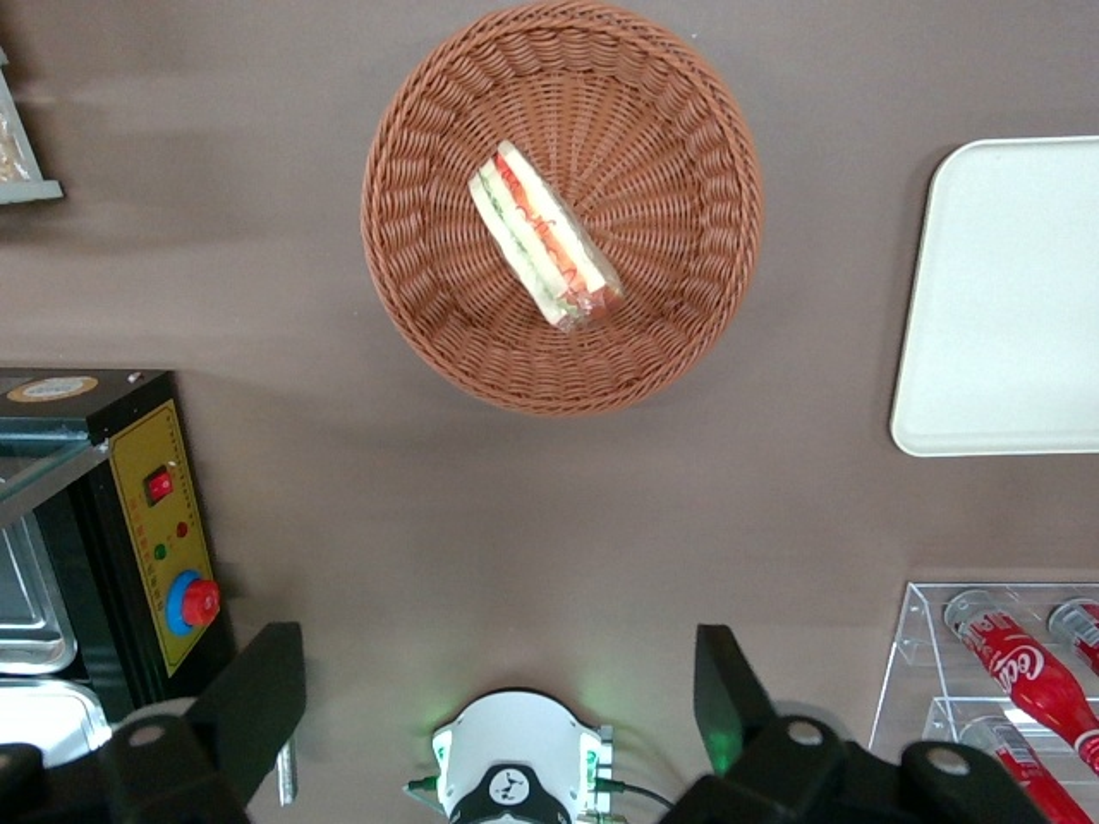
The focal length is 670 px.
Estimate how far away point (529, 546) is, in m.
0.657
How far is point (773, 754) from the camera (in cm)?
9.9
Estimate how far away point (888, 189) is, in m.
0.522
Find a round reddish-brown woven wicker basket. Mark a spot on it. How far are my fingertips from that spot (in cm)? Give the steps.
Where the fingertips would meet: pixel (504, 634), depth ~ 16.3 cm
Round reddish-brown woven wicker basket: pixel (631, 127), depth ~ 49.7 cm
Ahead = object depth - fingertip depth = 49.7 - 16.3 = 33.4 cm
Right of the fingertips ~ 7.0 cm
Down from the fingertips ~ -27.2 cm
Distance = sqrt(ahead**2 + right**2 + down**2) = sqrt(33.4**2 + 7.0**2 + (-27.2)**2) = 43.6 cm
